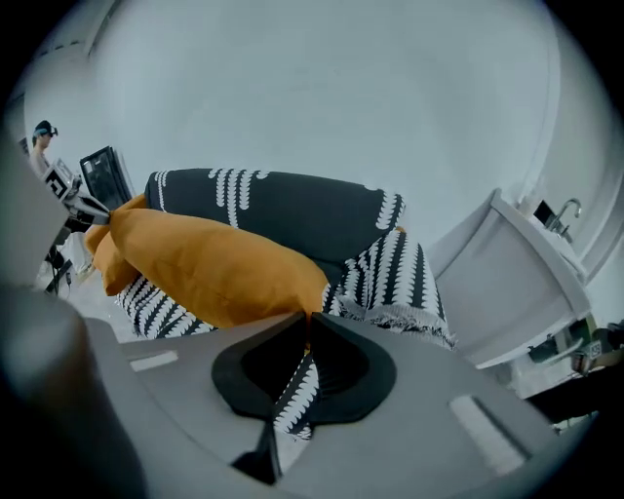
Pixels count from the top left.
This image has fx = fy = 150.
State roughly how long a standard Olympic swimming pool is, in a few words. 50 metres
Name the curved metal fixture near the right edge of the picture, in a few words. a faucet
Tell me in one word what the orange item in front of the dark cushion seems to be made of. Fabric
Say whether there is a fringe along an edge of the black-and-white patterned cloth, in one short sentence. Yes, the patterned cloth has a fringed edge.
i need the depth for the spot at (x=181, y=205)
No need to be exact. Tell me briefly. Its depth is about 26 inches.
